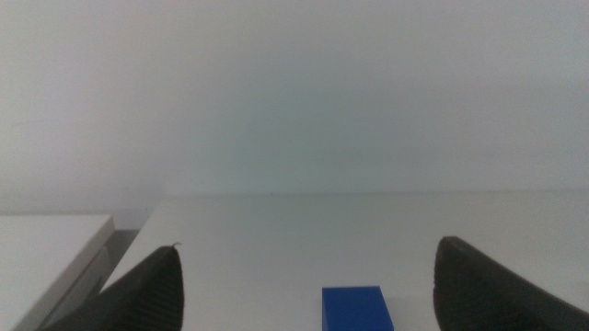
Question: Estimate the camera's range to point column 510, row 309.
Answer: approx. 8.0cm

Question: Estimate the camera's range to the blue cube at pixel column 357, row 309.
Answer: approx. 33.9cm

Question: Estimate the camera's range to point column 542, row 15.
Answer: approx. 55.6cm

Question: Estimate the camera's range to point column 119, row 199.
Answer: approx. 66.3cm

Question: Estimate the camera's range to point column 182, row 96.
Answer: approx. 60.0cm

